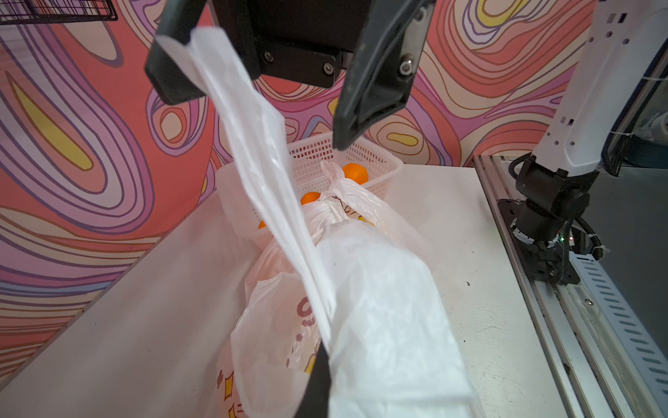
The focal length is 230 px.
Operator: Tell me the gap between the fingertips and the knot at (329, 209).
Robot: 8.5 in.
